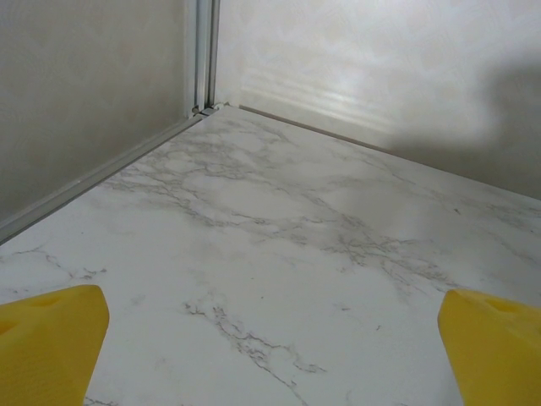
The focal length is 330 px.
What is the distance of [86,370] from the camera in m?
0.087

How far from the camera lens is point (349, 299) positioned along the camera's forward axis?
24.3cm

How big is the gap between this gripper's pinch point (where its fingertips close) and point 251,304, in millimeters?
139

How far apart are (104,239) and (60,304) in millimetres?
191

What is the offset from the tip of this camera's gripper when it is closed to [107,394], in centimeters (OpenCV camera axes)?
(-8.5, 7.1, 7.5)

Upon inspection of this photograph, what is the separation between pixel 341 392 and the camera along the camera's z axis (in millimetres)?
188

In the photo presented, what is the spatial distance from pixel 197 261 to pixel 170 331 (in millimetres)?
59

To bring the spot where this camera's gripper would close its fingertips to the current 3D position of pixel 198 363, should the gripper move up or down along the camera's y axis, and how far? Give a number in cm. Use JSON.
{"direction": "down", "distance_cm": 6.4}

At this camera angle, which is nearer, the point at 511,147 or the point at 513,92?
the point at 513,92

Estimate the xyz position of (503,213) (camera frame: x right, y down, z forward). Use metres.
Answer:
(0.264, 0.013, 0.370)

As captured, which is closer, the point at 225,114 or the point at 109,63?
the point at 109,63

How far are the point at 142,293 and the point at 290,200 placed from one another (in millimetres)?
165

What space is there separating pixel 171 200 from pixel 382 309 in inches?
7.91

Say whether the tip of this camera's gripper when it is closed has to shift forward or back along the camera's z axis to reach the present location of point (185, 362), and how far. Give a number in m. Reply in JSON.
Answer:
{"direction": "forward", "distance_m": 0.094}

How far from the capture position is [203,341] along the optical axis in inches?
7.91

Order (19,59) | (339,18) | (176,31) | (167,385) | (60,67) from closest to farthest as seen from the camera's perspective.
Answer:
1. (167,385)
2. (19,59)
3. (60,67)
4. (339,18)
5. (176,31)

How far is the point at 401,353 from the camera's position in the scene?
0.214m

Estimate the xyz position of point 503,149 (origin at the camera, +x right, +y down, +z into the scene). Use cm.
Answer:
(30.6, -6.8, 42.8)

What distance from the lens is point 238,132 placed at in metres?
0.436

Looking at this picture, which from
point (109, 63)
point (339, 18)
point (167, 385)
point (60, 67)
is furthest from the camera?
point (339, 18)

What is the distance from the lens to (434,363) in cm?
21.1

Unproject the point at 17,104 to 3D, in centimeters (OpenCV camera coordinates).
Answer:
(-22.2, -8.6, 28.9)

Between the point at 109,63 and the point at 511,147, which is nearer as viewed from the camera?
the point at 109,63

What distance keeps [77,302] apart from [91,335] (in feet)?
0.040

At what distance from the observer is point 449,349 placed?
9.0 centimetres

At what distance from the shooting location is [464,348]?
0.083m

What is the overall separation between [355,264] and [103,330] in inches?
8.44
